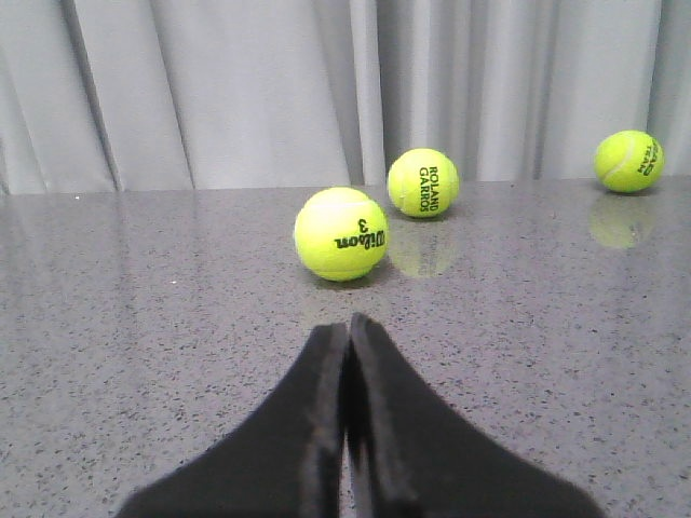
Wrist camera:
<question>What's the z-distance of the spot at (224, 33) from the camera? [cm] Answer in a sentence.</question>
<answer>The z-distance from the camera to the spot at (224, 33) is 60.4cm.</answer>
<question>Would the spot at (660, 395) be more than 50cm from the camera in this shot? Write 1 for yes and 0 for no.</question>
<answer>0</answer>
<question>I want to know how far the spot at (403, 19) is from the camera. [cm] Answer in a sentence.</question>
<answer>The distance from the camera to the spot at (403, 19) is 60.0cm.</answer>
<question>How far from the camera would you say the spot at (411, 501) is? [cm] Answer in a sentence.</question>
<answer>The distance from the camera to the spot at (411, 501) is 5.7cm.</answer>
